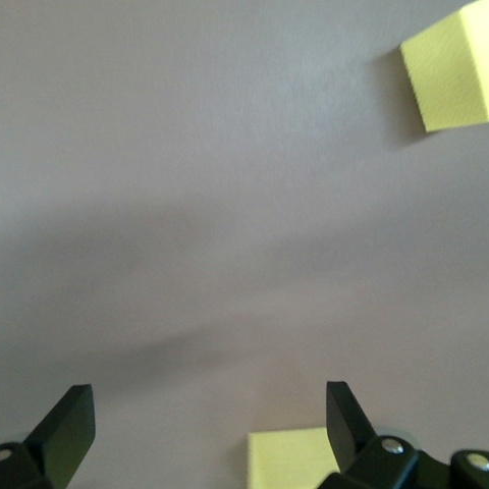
Say the move that gets the fingers lined up with the yellow block @ x=484, y=61.
Answer:
right: 6 inches, then up: 6 inches
From the fingertips, how far forward (along the gripper axis) is the yellow block @ x=484, y=61?
Answer:
around 2 inches
